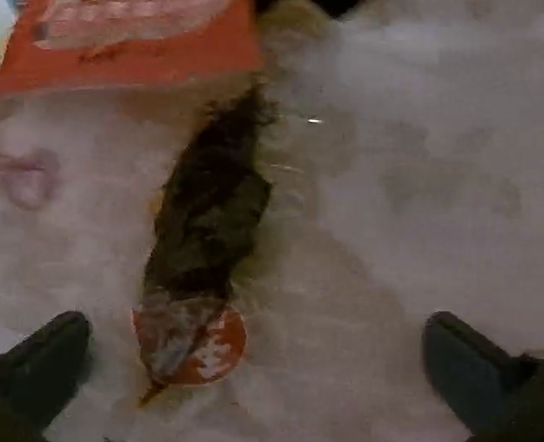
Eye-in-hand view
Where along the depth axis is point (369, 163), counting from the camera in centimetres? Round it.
18

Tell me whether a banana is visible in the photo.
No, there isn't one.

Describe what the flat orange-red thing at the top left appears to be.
It looks like part of a printed packet.

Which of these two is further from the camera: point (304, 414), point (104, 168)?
point (104, 168)

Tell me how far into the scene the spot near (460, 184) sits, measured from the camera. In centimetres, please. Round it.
18

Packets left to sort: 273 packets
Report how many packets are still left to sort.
273 packets

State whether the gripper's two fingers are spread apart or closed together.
The gripper's fingers are spread apart.

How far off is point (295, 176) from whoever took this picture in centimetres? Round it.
18

